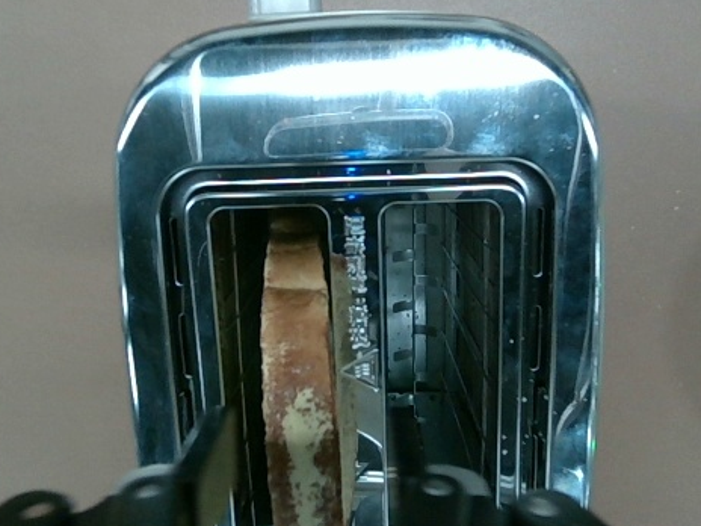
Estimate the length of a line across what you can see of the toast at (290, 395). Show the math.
Physical span ≈ 1.8 cm
Edge pixels: (262, 397), (336, 392)
Span in pixels = √((336 − 262)² + (397 − 392)²) = 74 px
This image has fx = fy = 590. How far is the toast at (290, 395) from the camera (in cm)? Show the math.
Distance from the camera = focal length × physical span ÷ span in pixels = 590 × 1.8 ÷ 74 = 14.4 cm
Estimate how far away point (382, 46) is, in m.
0.164
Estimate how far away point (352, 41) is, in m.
0.165
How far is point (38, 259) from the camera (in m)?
0.371
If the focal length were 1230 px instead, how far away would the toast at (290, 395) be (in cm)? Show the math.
Distance from the camera = focal length × physical span ÷ span in pixels = 1230 × 1.8 ÷ 74 = 29.9 cm
